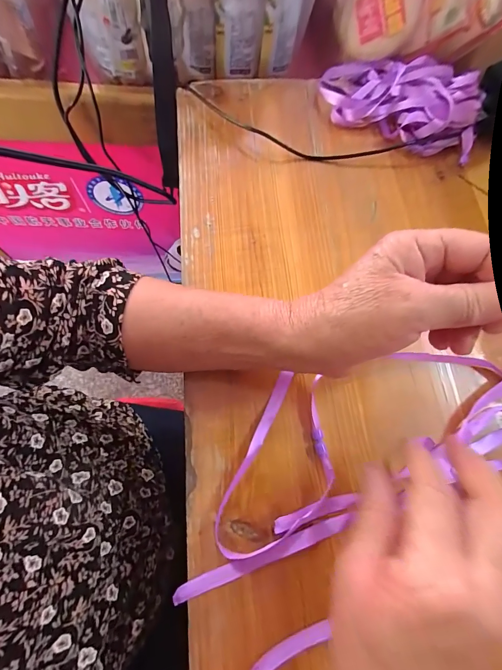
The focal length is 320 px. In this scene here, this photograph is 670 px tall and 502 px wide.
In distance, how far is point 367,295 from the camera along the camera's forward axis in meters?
0.161

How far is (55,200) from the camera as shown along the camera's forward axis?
0.564m

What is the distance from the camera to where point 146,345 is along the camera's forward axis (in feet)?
0.761

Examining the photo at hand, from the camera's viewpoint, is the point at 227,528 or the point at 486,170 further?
the point at 486,170

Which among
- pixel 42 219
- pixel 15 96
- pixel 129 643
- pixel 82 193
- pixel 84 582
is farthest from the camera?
pixel 42 219

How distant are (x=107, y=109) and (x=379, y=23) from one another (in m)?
0.335

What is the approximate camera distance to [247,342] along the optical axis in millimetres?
201

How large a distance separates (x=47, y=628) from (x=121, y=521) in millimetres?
83

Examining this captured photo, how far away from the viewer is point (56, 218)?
60.9cm

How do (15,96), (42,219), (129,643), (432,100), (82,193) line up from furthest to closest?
(42,219), (82,193), (15,96), (432,100), (129,643)

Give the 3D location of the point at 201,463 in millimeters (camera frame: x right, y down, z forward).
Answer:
(-38, 97, 242)

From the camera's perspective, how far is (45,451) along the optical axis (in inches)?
9.80

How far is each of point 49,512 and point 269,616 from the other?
0.165m

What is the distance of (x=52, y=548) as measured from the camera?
0.220 meters

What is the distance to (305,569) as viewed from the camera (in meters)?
0.220

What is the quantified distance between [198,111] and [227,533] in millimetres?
409

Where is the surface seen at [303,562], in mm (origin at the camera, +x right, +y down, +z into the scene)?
(36, 157, 221)

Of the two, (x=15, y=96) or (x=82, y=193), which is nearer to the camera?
(x=15, y=96)

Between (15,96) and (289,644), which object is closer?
(289,644)

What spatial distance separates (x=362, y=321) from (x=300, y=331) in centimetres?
3.4

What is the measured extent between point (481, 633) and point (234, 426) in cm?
17.0

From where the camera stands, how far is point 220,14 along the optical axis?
1.170ft

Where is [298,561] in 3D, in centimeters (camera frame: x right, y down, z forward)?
(3.3, 15.6, 22.2)
